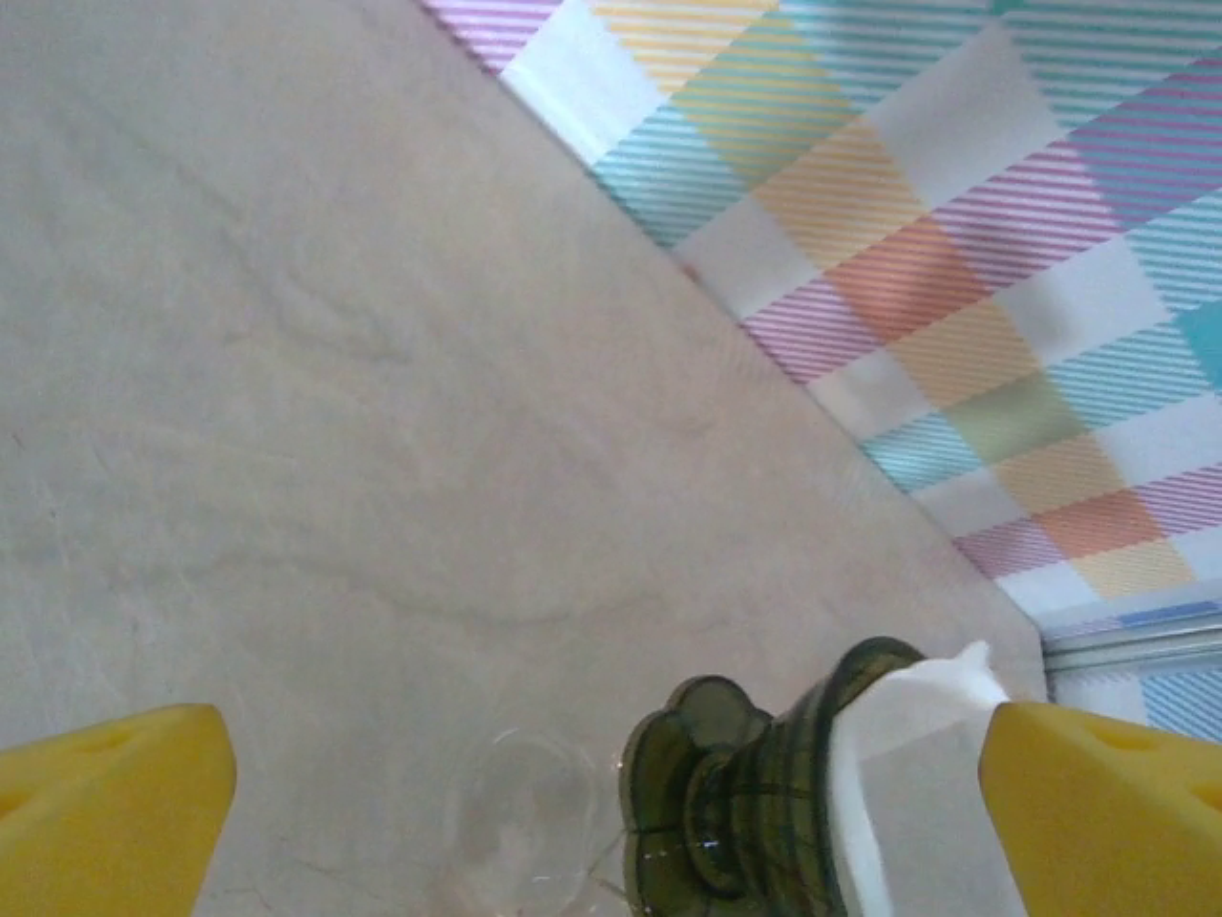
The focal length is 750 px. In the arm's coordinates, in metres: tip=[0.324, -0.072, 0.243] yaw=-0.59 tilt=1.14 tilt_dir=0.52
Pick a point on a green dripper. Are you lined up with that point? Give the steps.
Green dripper: pixel (764, 812)
Spot straight below the gripper: (110, 817)
Error right in the image ≈ 0.125 m
Error up in the image ≈ -0.001 m
Image right, in the arm's axes = (cos(yaw), sin(yaw)) = (cos(-0.59), sin(-0.59)) = (0.831, -0.556)
Image up, in the arm's axes = (-sin(yaw), cos(yaw)) = (0.556, 0.831)
Move = error right * image right + error up * image up = 0.125 * (0.831, -0.556) + (-0.001) * (0.556, 0.831) = (0.103, -0.070) m
New position = tip + move = (0.324, -0.072) + (0.103, -0.070) = (0.427, -0.142) m
Distance to move = sqrt(0.103^2 + (-0.070)^2) = 0.125 m
Lined up (within 0.02 m)? 0.125 >= 0.02, so no
